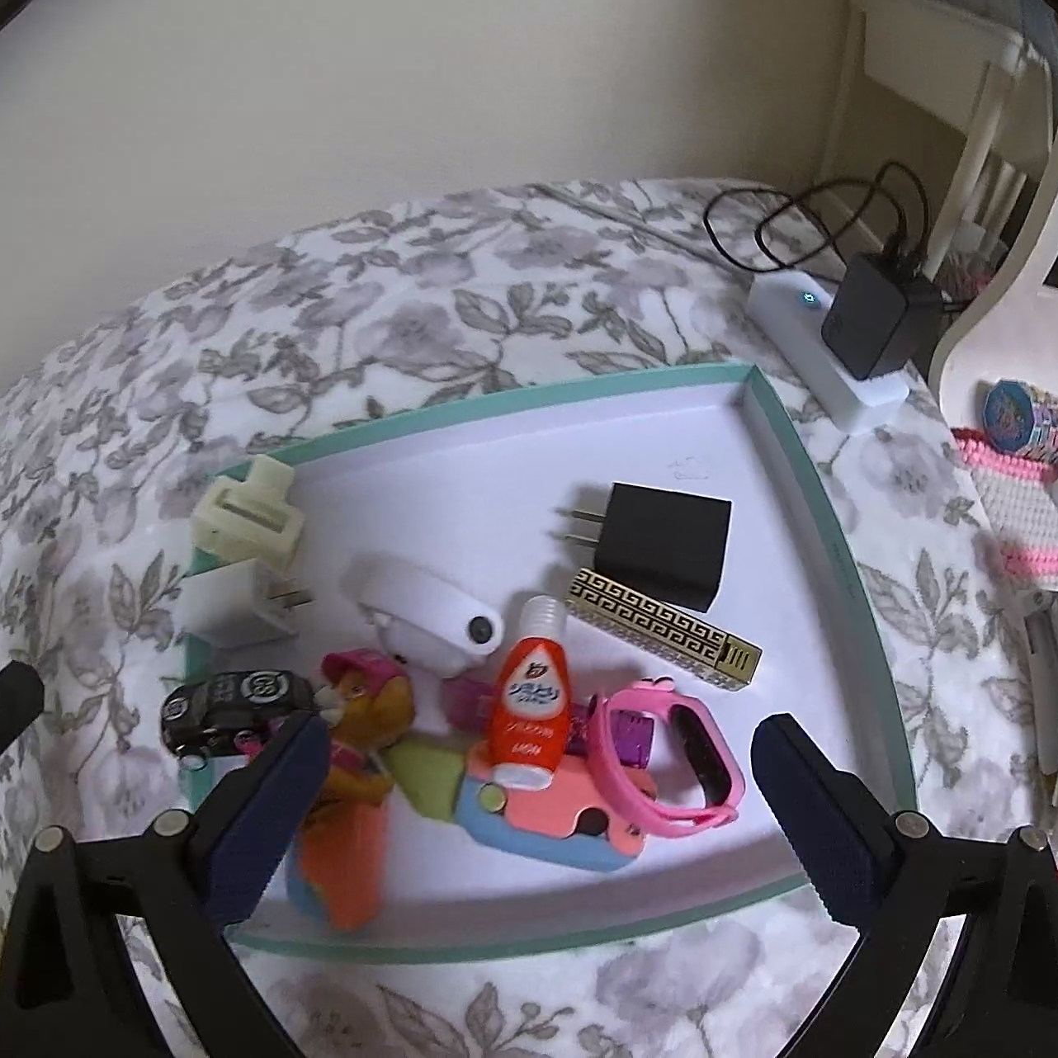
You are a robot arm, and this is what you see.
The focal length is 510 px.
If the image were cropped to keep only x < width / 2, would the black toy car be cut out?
no

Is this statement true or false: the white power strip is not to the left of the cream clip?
true

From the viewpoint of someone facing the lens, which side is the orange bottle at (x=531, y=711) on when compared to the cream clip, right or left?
left

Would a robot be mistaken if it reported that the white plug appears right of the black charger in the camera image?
yes

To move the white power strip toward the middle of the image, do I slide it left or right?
left

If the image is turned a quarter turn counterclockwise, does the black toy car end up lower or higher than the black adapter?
lower

